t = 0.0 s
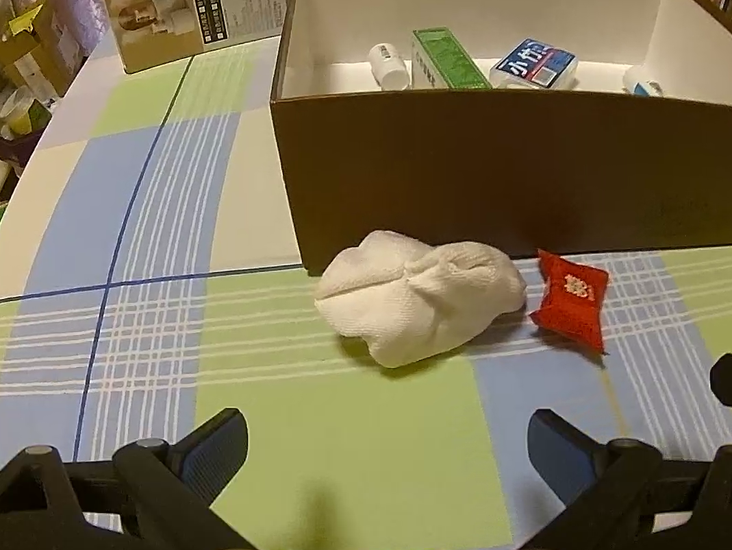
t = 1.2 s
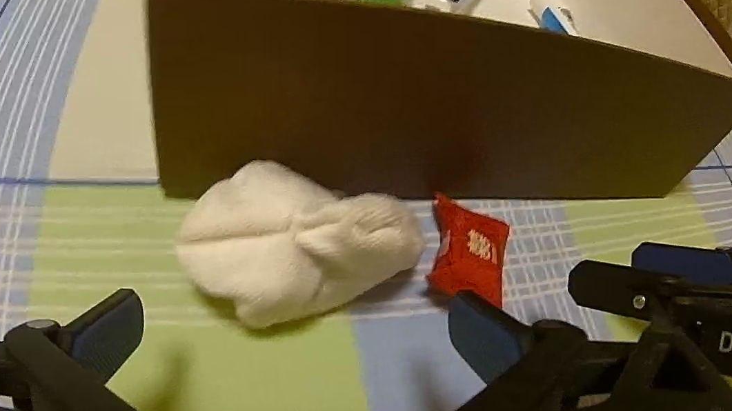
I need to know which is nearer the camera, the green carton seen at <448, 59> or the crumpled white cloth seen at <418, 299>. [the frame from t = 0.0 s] the crumpled white cloth
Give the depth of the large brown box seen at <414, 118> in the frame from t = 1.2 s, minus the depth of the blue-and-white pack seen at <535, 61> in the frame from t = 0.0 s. -17.0cm
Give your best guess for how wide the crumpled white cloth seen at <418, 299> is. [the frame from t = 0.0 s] approximately 7.9cm
